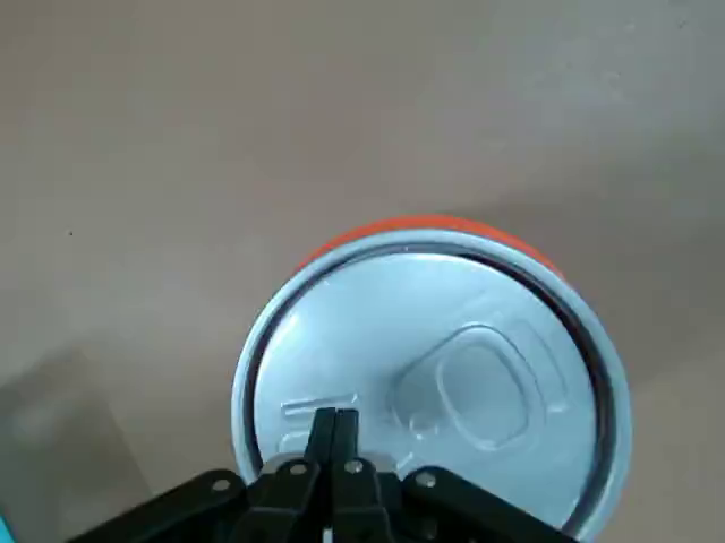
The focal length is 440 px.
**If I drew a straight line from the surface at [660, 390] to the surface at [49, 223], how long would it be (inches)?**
about 22.0 inches

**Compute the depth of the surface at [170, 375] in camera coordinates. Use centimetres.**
about 40.5 centimetres

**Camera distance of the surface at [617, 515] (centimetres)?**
about 36.0 centimetres

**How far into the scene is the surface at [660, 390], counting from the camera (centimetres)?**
about 35.0 centimetres

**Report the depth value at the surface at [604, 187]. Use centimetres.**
about 34.6 centimetres

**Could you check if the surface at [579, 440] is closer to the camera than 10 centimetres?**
no

